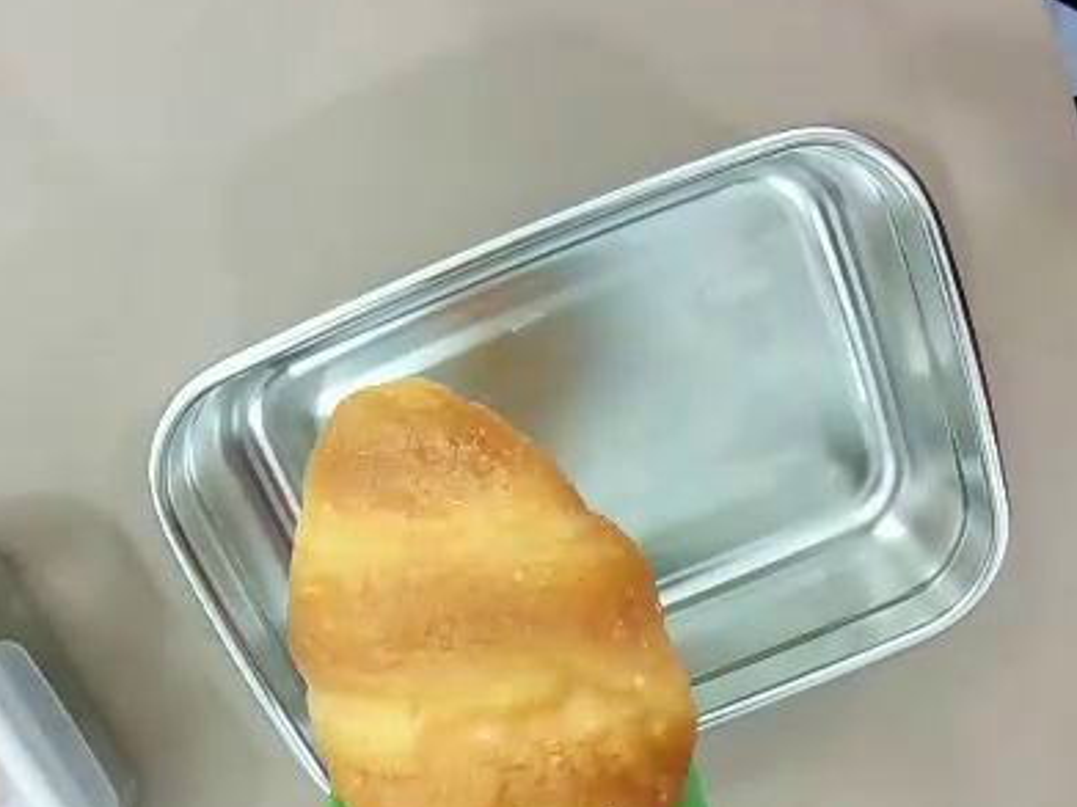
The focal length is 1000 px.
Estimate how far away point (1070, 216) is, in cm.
24.9
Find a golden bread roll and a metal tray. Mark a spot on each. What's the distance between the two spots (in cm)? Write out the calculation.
Golden bread roll: pixel (502, 711), depth ≈ 10.6 cm
Metal tray: pixel (728, 340), depth ≈ 25.9 cm
Gap in the image plane ≈ 8.9 cm
Depth gap = 25.9 − 10.6 = 15.3 cm
Distance = √(gap in the image plane² + depth gap²) = √(8.9² + 15.3²) = 17.7 cm
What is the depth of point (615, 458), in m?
0.271
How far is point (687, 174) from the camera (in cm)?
19.3
